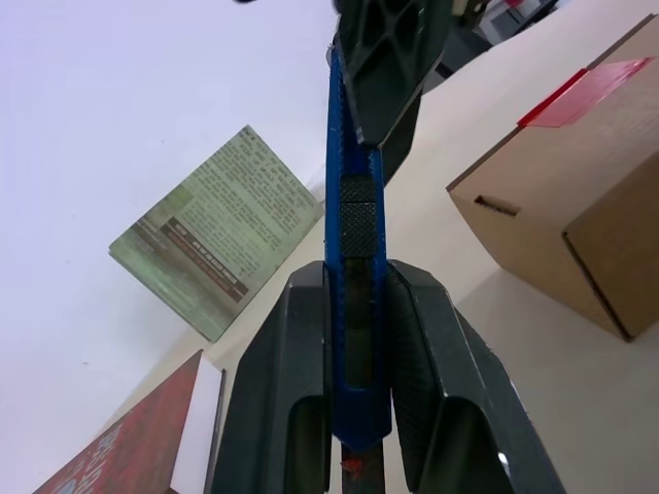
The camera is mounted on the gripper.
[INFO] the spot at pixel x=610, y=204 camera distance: 0.139 m.
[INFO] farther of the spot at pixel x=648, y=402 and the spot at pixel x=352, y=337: The spot at pixel x=648, y=402.
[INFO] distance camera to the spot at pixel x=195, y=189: 0.543 m.
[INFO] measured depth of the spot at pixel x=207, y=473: 0.299 m.
